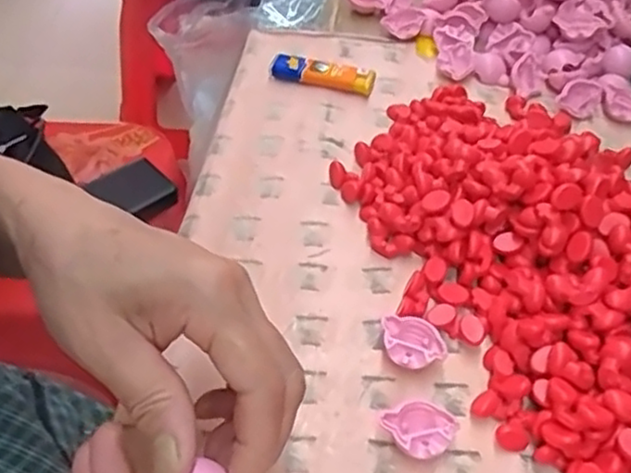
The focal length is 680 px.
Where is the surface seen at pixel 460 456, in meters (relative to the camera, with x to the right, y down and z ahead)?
(0.070, 0.107, 0.338)

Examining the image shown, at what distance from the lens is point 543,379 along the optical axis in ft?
1.13

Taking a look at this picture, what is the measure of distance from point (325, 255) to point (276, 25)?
0.882ft

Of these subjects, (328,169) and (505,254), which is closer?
(505,254)

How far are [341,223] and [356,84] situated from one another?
0.14 meters

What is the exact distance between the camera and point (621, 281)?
0.37 metres

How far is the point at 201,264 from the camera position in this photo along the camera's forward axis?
0.26m

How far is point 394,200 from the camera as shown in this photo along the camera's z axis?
0.42 meters

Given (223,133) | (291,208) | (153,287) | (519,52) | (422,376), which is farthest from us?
(519,52)

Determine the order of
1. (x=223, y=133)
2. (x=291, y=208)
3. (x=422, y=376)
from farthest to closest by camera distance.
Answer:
(x=223, y=133)
(x=291, y=208)
(x=422, y=376)

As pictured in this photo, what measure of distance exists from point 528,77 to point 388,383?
29.5 cm

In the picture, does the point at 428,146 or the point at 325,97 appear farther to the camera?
the point at 325,97

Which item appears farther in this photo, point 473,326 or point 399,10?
point 399,10

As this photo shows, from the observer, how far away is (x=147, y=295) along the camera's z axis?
25.3 centimetres

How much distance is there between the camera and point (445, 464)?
1.101 ft

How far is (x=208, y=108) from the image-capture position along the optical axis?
880 mm

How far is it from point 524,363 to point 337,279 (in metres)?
0.11

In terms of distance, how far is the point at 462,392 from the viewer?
362 mm

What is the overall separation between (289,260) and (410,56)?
24.0 centimetres

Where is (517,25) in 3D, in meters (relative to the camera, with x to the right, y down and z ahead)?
(0.166, -0.174, 0.561)

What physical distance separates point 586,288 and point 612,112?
0.22 meters

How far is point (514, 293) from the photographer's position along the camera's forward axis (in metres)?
0.38

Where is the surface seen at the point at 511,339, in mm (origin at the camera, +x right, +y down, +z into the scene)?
(103, 54, 365)
